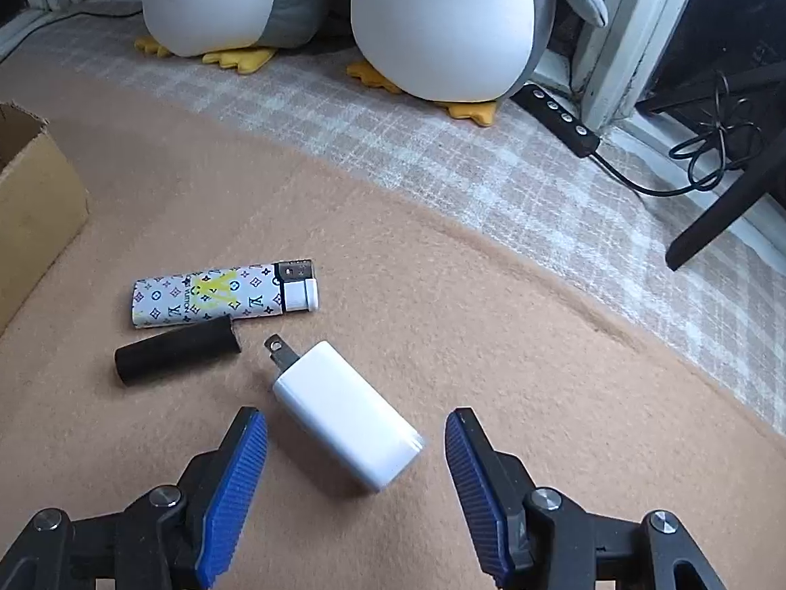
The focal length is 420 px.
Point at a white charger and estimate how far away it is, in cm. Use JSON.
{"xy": [346, 414], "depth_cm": 12.2}
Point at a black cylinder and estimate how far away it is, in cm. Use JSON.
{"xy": [177, 356], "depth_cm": 15.2}
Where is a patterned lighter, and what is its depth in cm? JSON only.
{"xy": [224, 294], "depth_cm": 16.6}
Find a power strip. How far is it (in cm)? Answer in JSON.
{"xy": [559, 116], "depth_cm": 23.8}
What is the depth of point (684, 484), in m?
0.139
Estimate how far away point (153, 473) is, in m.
0.142
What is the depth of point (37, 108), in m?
0.259
